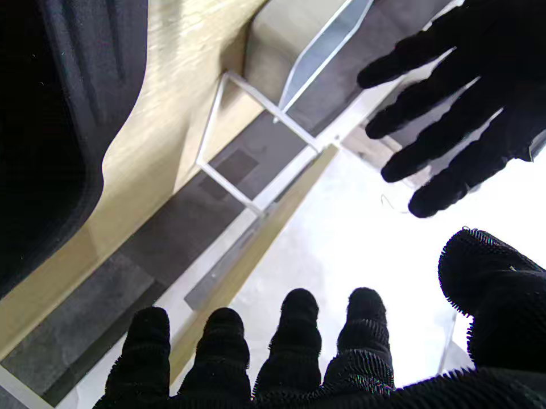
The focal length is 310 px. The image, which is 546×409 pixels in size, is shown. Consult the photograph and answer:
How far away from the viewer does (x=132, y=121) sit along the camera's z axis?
0.927 feet

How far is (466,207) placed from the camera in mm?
716

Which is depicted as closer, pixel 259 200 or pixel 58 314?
pixel 58 314

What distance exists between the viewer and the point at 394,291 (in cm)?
57.3

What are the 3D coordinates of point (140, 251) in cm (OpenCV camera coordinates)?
(-20.5, 7.4, 49.5)

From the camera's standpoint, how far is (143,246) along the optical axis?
49.9 cm

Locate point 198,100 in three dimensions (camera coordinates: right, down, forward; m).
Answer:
(-0.087, -0.121, 0.369)

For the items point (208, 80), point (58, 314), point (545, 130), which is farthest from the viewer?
point (58, 314)

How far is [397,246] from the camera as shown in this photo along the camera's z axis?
61.9 centimetres

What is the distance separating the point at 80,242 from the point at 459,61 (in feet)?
1.332

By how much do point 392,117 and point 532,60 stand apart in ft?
0.254

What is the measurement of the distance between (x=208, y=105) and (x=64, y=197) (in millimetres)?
261

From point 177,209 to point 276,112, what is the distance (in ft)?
0.832

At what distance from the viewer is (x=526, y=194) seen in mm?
790

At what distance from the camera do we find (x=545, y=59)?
0.497 feet

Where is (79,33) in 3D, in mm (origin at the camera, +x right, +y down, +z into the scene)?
(-63, -56, 104)

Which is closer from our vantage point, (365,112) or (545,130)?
(545,130)

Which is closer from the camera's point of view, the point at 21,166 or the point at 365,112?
the point at 21,166

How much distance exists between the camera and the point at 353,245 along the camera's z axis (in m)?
0.594

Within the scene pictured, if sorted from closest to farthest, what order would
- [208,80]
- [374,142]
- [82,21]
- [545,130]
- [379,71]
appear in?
[82,21]
[545,130]
[379,71]
[208,80]
[374,142]

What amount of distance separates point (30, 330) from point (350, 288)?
0.476m

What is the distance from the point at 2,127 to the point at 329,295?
487mm

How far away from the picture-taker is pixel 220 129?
0.524m
